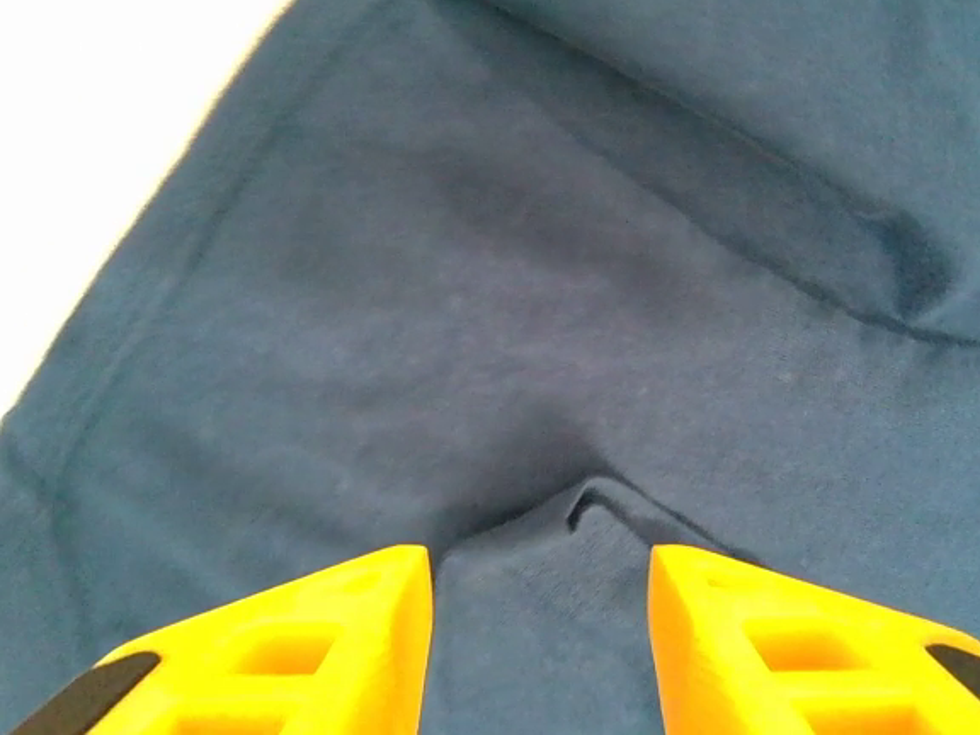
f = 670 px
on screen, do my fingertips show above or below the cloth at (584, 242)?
Below
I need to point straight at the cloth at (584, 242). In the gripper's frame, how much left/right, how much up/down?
Right 0.9 centimeters, then up 2.9 centimeters
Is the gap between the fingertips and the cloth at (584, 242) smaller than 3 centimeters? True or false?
False
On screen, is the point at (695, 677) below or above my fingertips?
Below
